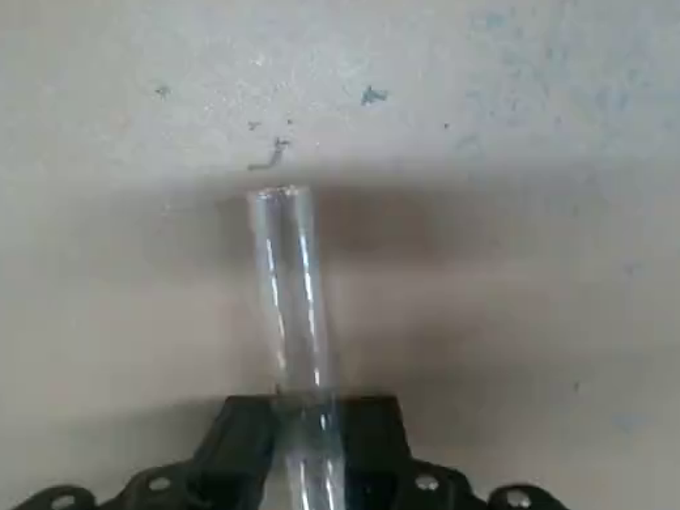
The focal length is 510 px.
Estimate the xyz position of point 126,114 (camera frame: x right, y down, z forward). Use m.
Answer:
(-0.060, -0.039, 0.141)

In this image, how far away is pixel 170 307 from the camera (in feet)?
0.50

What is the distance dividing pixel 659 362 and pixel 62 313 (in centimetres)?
18.4

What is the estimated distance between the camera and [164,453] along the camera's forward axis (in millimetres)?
160

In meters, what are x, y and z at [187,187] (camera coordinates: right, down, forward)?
(-0.044, -0.019, 0.145)

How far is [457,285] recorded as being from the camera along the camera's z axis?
5.92 inches

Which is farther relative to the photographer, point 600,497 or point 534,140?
point 600,497

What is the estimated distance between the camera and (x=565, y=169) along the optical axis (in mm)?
144

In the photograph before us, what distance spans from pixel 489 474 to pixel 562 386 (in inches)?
1.46

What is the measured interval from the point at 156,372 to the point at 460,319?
9.5cm

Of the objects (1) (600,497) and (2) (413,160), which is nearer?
(2) (413,160)

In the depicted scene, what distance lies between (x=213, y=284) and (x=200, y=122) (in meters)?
0.05

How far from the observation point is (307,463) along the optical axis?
0.15m

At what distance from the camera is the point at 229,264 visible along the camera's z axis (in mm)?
149

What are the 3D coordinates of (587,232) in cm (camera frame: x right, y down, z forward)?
(7.3, -0.7, 14.8)

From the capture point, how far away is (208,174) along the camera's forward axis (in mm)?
144

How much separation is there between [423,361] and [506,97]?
0.08 metres

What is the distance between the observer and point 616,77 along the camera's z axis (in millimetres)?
139

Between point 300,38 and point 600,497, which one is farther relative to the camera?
point 600,497

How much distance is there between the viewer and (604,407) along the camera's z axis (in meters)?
0.16
